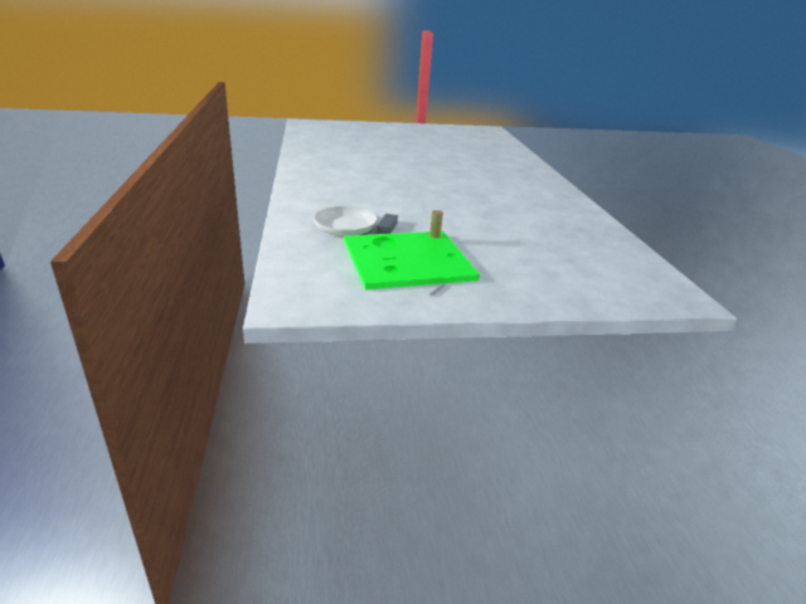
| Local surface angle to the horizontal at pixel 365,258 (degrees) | 0 deg |
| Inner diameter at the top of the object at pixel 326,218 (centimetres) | 13 cm |
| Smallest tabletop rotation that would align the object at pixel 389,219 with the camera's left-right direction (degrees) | 77 deg |
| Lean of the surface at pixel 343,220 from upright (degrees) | 88 deg |
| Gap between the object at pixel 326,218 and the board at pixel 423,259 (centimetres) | 1 cm |
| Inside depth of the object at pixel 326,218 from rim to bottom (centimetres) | 2 cm |
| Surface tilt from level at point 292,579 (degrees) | 0 deg |
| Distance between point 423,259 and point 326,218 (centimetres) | 29 cm |
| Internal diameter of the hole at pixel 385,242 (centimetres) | 5 cm |
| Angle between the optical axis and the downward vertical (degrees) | 59 deg |
